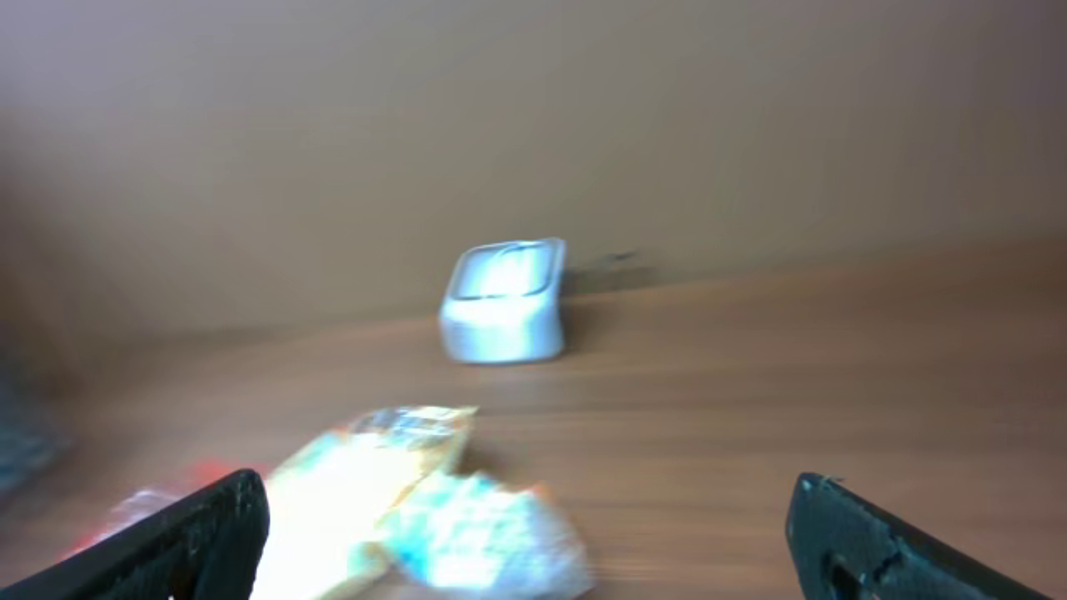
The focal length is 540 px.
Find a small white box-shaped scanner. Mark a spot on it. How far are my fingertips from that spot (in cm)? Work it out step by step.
Where the fingertips would meet: pixel (527, 496), depth ≈ 9.5 cm
Small white box-shaped scanner: pixel (502, 327), depth ≈ 53.9 cm
Ahead = object depth - fingertip depth = 53.9 - 9.5 = 44.4 cm
Right of the fingertips ≈ -2.6 cm
Down from the fingertips ≈ -0.6 cm
Total distance = √(ahead² + right² + down²) = √(44.4² + (-2.6)² + (-0.6)²) = 44.5 cm
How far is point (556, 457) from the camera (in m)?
0.41
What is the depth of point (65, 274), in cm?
95.7
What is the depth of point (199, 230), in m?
0.82
